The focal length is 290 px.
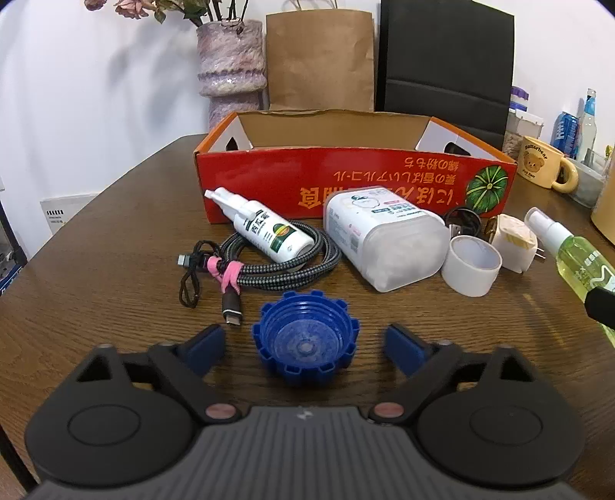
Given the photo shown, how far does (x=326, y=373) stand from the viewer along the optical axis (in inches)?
4.86

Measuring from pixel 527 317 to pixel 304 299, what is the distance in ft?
0.56

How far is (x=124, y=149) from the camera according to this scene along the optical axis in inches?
24.99

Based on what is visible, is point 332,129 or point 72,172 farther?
point 72,172

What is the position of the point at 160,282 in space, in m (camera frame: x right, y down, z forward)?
(-0.110, 0.020, 0.197)

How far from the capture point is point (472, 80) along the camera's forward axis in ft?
1.24

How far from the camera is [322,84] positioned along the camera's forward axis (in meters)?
0.46

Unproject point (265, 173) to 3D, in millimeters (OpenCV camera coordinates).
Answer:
(-34, -70, 233)

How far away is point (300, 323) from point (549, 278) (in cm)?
23.9

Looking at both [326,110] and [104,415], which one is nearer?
[104,415]

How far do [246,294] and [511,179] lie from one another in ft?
0.96

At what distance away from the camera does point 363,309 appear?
0.18 meters

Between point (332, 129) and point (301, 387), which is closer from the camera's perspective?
point (301, 387)

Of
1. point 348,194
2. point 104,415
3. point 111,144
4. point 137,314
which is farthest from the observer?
point 111,144

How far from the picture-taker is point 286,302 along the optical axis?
15.4cm

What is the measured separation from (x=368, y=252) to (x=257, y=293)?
0.254 feet

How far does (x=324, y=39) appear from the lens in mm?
416

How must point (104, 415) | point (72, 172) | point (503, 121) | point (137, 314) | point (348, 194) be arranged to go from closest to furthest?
1. point (104, 415)
2. point (137, 314)
3. point (348, 194)
4. point (503, 121)
5. point (72, 172)

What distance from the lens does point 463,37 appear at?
13.20 inches

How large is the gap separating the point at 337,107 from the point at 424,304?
1.416 ft

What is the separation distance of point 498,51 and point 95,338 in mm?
676

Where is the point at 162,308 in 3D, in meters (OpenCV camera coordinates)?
(-0.098, 0.035, 0.178)

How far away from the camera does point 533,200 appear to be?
1.104 feet
